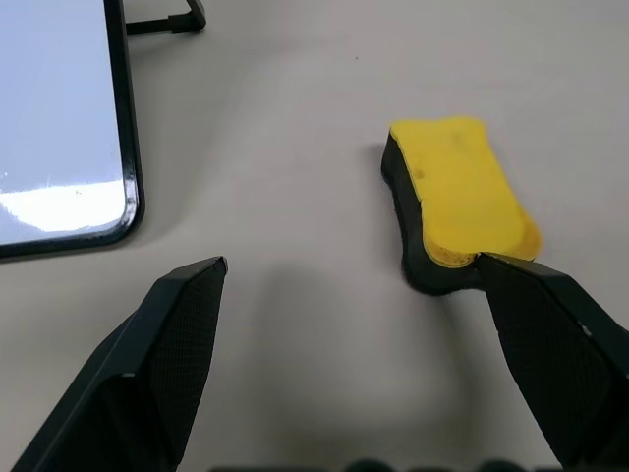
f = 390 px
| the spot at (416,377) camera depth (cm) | 10.7 |
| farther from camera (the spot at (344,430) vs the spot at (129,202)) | spot at (129,202) |
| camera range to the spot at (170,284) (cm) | 7.5 |
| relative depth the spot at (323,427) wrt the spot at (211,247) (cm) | -2.8 |
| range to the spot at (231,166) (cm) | 14.7 |
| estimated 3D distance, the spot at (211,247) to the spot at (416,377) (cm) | 7.4 |
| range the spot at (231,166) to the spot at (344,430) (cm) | 9.8 |
